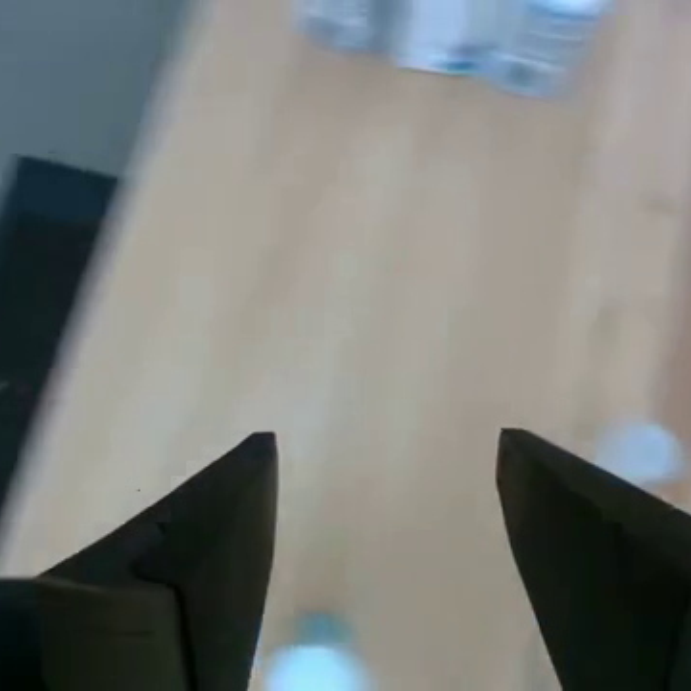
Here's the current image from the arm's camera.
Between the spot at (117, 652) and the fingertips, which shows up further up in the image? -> the fingertips
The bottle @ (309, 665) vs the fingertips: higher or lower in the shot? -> lower
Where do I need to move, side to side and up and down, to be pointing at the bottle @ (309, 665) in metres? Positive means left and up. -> (0.016, -0.092)
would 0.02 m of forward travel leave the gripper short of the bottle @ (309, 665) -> yes
